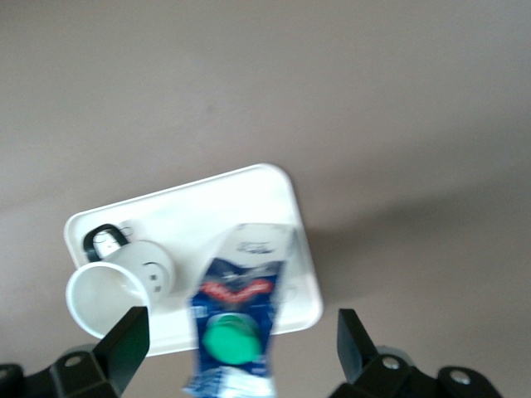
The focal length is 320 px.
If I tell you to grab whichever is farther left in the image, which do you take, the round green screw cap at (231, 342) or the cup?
The cup.
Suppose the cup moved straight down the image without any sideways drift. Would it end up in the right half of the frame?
No.
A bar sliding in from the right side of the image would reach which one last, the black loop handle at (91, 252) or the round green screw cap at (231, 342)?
The black loop handle.
